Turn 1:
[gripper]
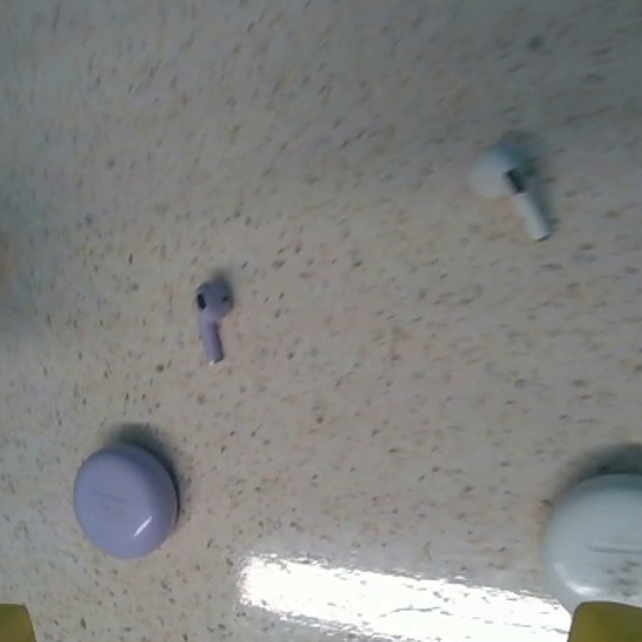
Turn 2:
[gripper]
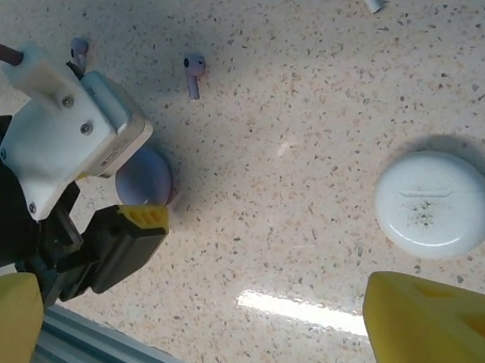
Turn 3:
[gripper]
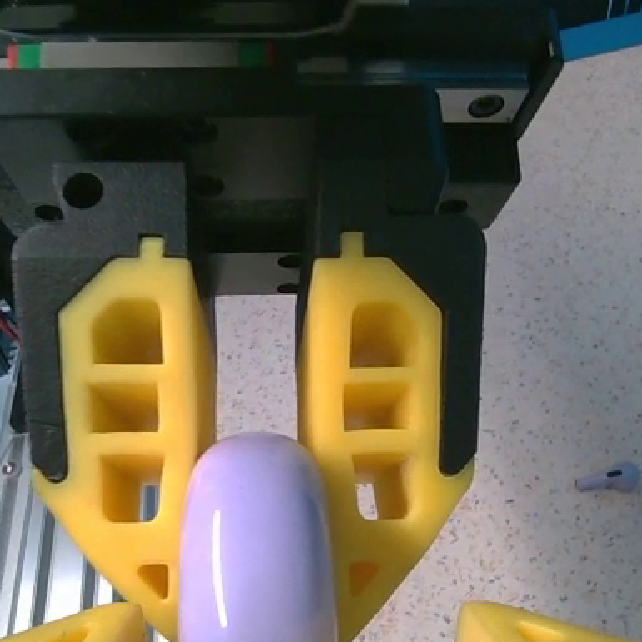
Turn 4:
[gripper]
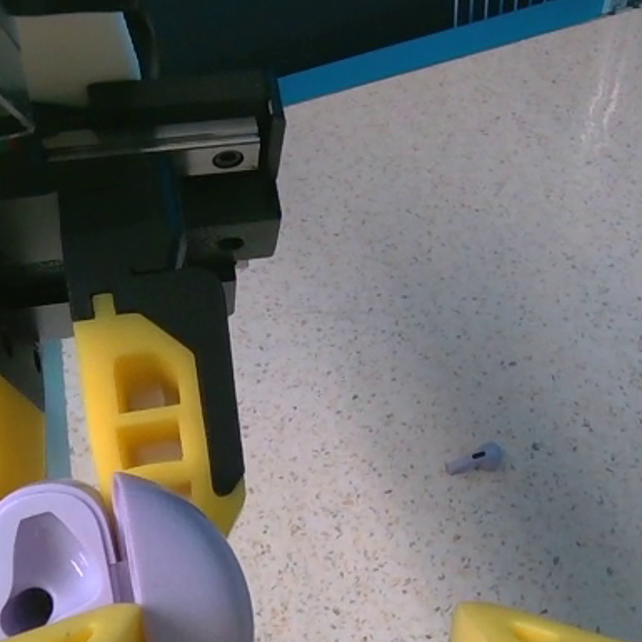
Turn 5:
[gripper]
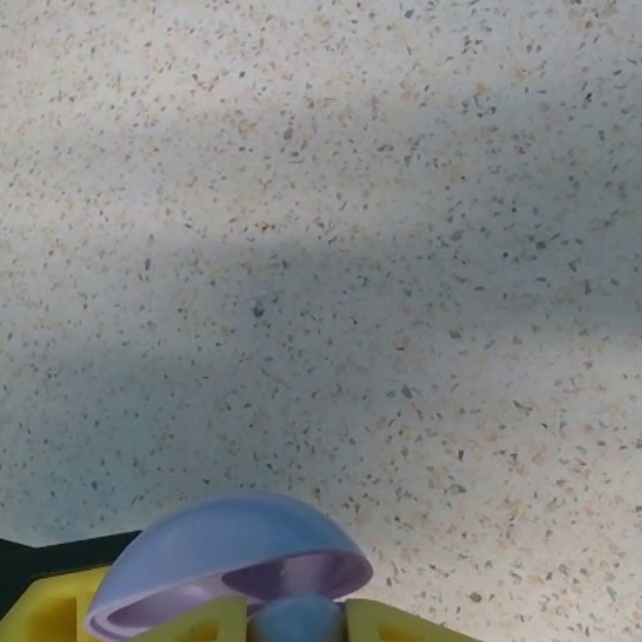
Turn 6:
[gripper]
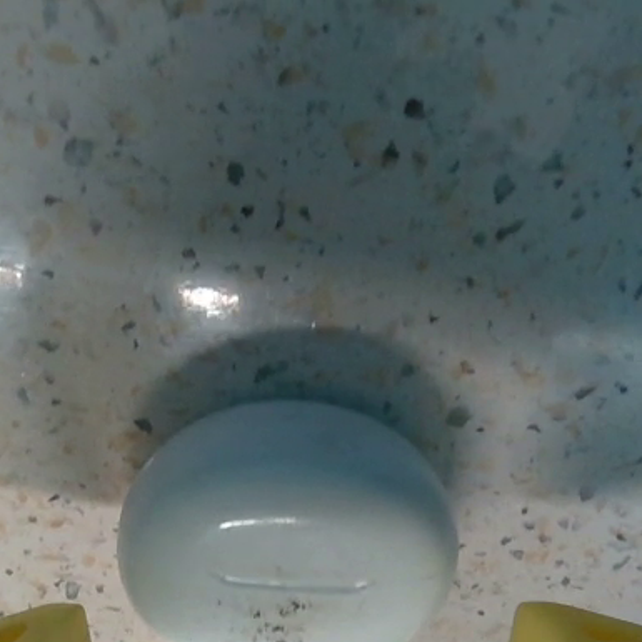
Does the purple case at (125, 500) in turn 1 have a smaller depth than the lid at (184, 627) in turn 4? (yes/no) No.
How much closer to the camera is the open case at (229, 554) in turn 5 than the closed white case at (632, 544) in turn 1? 8.8 cm.
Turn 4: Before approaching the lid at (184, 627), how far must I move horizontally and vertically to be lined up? 1.6 cm to the left and 0.3 cm up.
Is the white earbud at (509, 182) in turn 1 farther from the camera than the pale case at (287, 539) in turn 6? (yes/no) Yes.
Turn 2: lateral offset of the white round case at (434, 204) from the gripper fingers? 10.4 cm to the right.
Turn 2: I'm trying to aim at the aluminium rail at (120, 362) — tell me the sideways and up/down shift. 6.6 cm to the left and 25.8 cm down.
